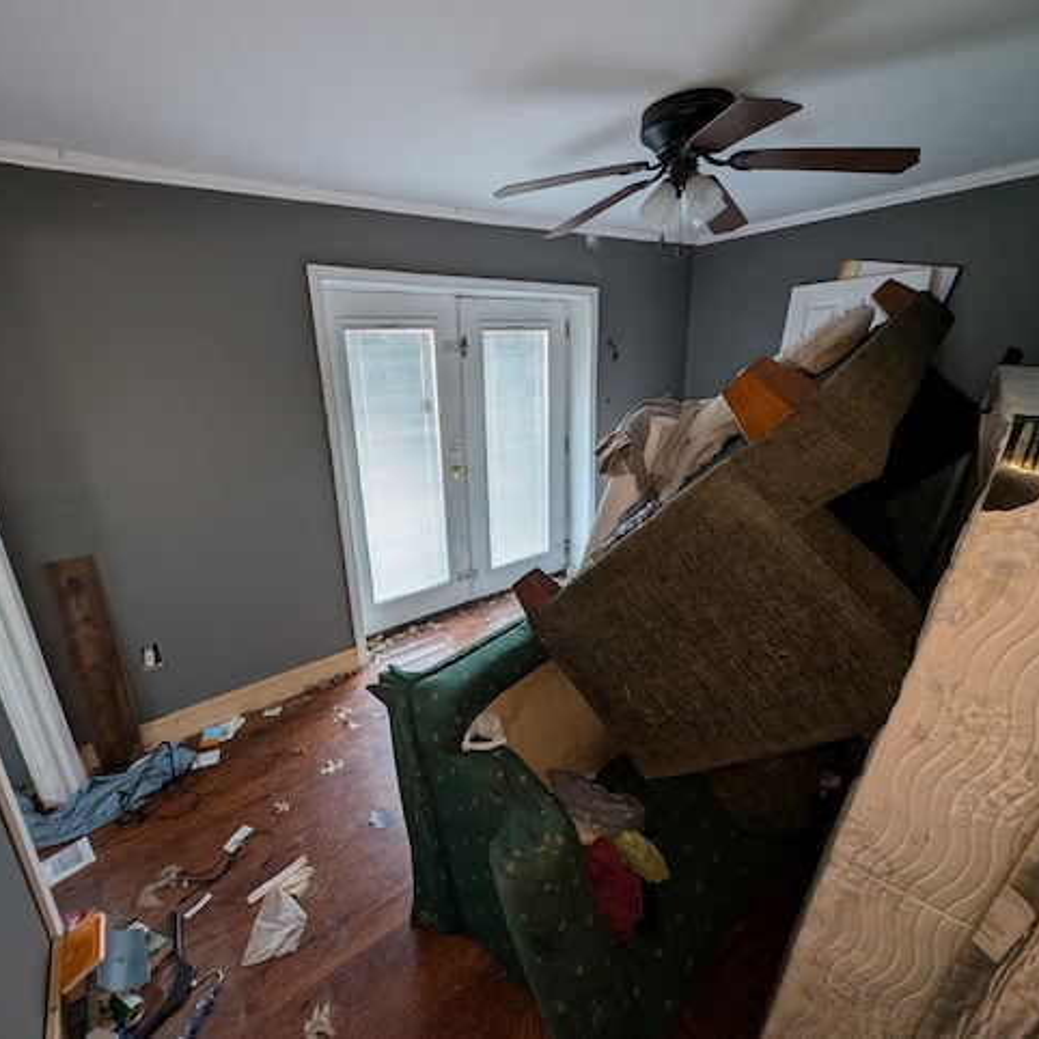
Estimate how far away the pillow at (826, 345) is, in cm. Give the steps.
Edges: (788, 366), (874, 308)
True size ≈ 23.9 cm
Size in pixels = √((874 - 788)² + (366 - 308)²) = 104 px
Focal length ≈ 480 px
Depth = focal length · true size / size in pixels = 480 · 23.9 / 104 = 110.3 cm
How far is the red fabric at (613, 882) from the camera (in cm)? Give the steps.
Edges: (599, 837), (629, 937)
True size ≈ 22.7 cm
Size in pixels = √((629 - 599)² + (937 - 837)²) = 104 px
Depth = focal length · true size / size in pixels = 480 · 22.7 / 104 = 104.8 cm
